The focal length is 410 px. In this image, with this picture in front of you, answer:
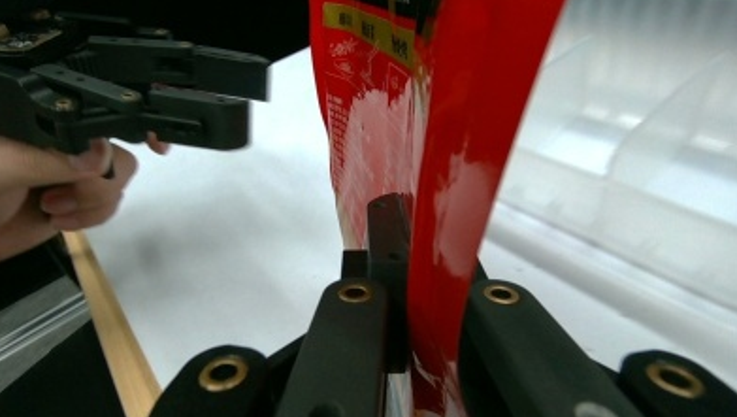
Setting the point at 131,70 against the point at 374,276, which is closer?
the point at 374,276

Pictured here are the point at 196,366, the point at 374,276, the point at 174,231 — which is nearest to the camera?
the point at 196,366

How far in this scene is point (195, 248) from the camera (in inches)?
11.35

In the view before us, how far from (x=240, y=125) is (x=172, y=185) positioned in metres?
0.212

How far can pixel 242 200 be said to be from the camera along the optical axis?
32.2 centimetres

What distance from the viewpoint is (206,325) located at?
0.771 feet

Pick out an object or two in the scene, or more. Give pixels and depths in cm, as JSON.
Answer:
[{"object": "red pouch", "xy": [440, 157], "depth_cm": 5.6}]

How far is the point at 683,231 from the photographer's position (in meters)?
0.178

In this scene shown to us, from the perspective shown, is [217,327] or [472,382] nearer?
[472,382]

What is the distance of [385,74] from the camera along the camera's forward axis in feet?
0.304

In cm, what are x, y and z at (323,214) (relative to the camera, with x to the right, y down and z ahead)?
(-3.2, 0.4, 29.2)

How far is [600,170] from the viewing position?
27.4cm

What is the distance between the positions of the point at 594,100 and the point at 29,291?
158.5cm

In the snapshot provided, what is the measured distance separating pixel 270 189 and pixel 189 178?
8.8cm

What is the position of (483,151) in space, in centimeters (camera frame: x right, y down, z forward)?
(1.4, -0.7, 5.1)

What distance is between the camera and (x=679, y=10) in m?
0.251

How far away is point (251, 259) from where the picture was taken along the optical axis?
0.885 feet

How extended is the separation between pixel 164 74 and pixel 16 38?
0.060 meters
